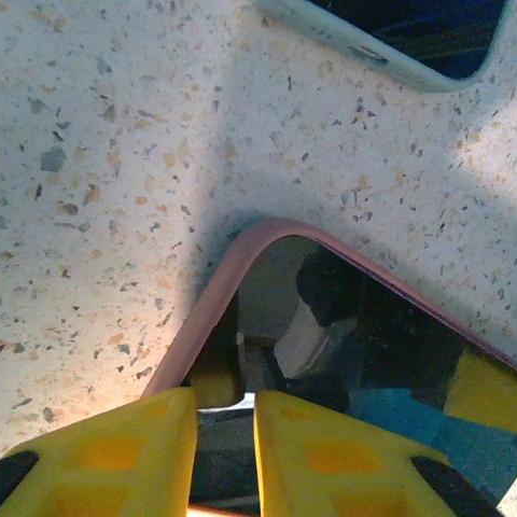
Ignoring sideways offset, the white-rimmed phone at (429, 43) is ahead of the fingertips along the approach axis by 4.5 centimeters.
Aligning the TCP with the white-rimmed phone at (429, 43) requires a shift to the right.
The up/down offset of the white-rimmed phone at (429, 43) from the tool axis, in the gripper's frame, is 7.3 centimeters up.
